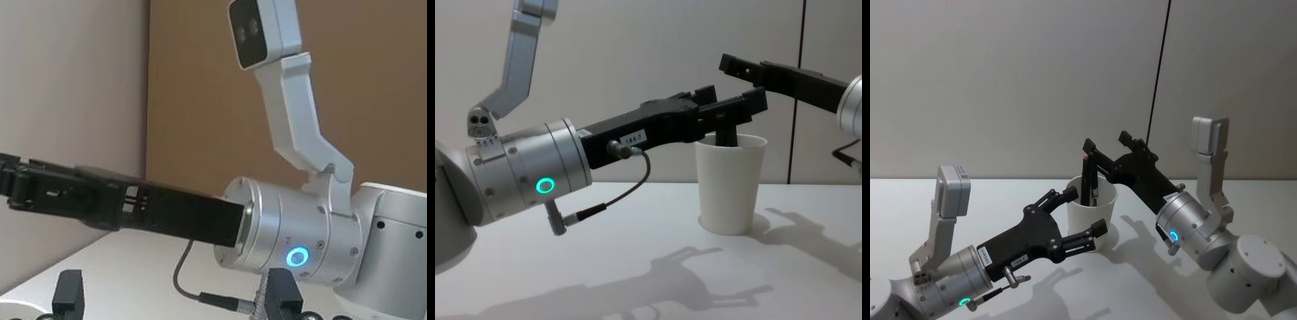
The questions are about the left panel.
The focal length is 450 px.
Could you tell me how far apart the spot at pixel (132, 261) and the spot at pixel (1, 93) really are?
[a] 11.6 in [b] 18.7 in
a
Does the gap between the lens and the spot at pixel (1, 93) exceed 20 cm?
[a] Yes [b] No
a
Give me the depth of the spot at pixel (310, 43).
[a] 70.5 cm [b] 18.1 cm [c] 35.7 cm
a
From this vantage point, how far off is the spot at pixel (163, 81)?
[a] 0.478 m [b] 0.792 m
b
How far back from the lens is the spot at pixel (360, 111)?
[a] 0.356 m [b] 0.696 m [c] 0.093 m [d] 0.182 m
b
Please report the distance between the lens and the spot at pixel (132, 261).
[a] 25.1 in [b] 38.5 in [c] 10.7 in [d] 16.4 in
a
